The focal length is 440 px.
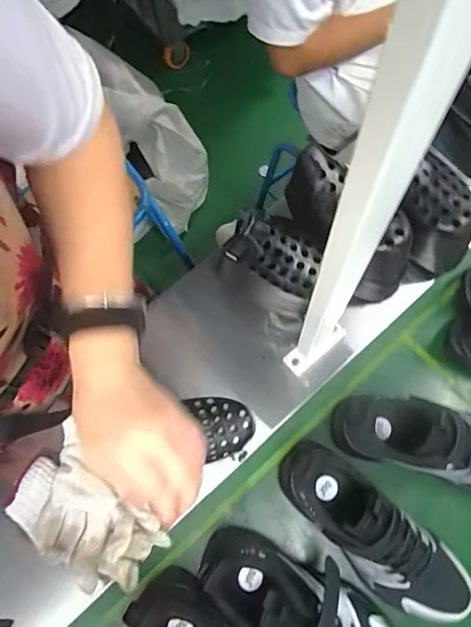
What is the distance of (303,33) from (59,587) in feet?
2.897

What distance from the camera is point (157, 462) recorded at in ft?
1.021

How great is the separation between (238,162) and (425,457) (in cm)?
152.2

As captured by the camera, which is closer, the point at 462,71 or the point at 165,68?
the point at 462,71

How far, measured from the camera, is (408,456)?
1.570 feet

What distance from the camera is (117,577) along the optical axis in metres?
0.476

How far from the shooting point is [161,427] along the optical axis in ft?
1.074

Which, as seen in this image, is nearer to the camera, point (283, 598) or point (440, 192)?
point (283, 598)

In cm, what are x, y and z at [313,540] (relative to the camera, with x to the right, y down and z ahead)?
(9.8, 28.5, 53.7)

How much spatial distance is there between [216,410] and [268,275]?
18.4 cm

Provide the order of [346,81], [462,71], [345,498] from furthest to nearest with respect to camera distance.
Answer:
[346,81]
[345,498]
[462,71]

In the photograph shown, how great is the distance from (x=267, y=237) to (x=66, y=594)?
529mm

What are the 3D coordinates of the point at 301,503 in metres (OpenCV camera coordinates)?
(0.075, 0.216, 0.486)

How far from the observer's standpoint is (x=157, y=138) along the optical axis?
1.293 meters

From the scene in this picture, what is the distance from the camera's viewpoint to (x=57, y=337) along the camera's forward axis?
1.545 feet

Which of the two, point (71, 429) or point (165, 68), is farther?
point (165, 68)

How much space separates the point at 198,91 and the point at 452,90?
5.510 feet

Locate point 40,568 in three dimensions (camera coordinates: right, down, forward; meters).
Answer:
(-0.258, 0.341, 0.596)

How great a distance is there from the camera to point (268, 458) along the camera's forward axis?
55.5 cm

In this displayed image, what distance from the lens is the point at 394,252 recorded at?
1.526ft

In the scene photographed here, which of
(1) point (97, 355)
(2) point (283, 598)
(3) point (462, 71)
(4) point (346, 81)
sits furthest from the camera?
(4) point (346, 81)

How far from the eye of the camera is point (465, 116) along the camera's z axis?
2.178 ft

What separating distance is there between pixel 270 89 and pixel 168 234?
82.7cm
